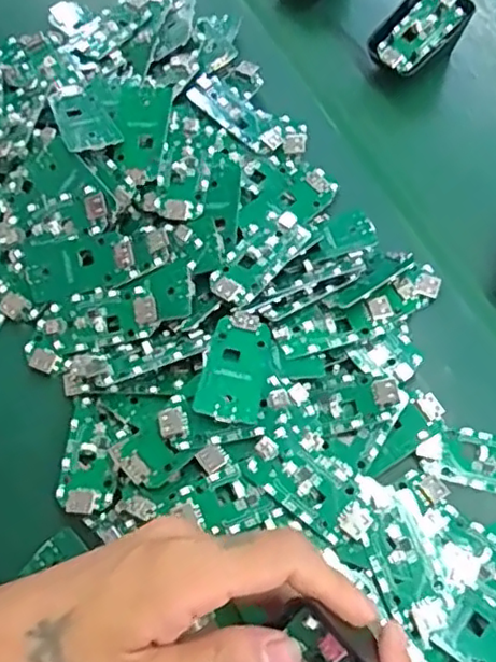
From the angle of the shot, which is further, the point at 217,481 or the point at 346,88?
the point at 346,88

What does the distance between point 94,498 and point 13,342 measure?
0.106m

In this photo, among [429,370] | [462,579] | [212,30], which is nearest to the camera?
[462,579]

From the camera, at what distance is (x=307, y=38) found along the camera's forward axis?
1.604 feet

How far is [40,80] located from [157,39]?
0.272 ft

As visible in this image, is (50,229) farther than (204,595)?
Yes

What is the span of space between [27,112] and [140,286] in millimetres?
145

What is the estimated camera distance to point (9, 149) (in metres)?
0.413

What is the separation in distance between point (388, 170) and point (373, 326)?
0.133m

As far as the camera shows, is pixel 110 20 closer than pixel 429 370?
No

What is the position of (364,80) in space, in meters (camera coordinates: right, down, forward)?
(0.084, -0.180, 0.477)

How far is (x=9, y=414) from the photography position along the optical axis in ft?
1.193

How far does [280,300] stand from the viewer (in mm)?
361

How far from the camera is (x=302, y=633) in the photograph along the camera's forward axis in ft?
0.749

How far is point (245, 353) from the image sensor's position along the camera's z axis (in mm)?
347

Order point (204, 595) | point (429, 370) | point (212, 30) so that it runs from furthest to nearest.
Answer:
point (212, 30)
point (429, 370)
point (204, 595)

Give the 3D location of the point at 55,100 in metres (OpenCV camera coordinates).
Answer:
(-0.119, -0.143, 0.419)

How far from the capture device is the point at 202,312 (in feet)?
1.191

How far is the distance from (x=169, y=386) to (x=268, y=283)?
78mm

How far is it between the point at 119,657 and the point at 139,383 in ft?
0.535

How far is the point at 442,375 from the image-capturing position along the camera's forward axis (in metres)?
0.365

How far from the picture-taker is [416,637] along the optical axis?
28.7cm

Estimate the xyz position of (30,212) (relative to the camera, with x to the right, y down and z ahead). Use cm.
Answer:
(-12.5, -6.8, 38.9)
